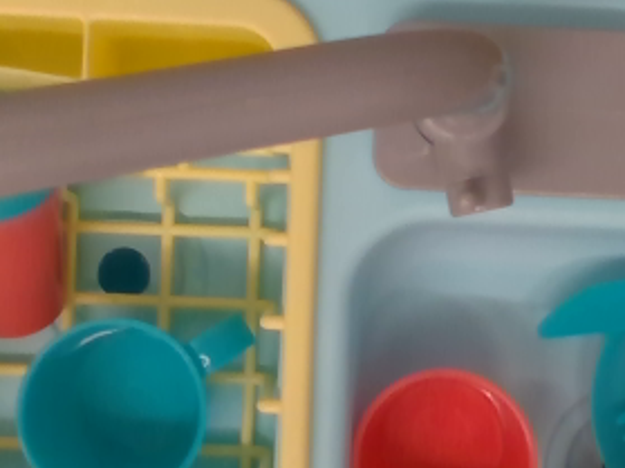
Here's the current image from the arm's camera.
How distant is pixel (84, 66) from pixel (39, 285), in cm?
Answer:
roughly 7.7 cm
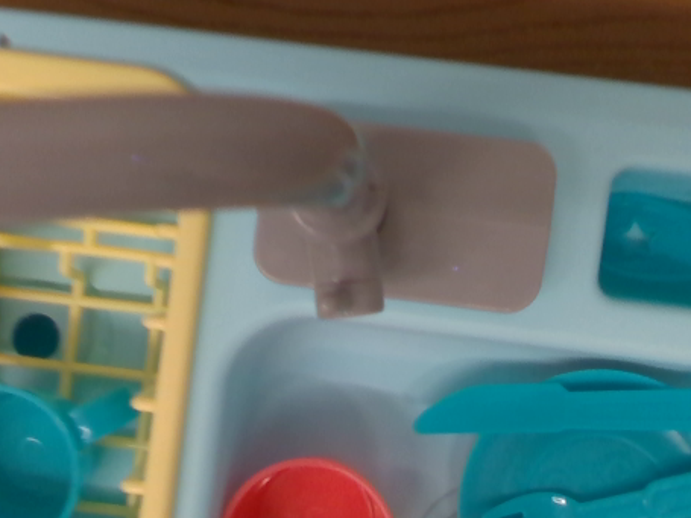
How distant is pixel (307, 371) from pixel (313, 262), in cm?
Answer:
roughly 11.3 cm
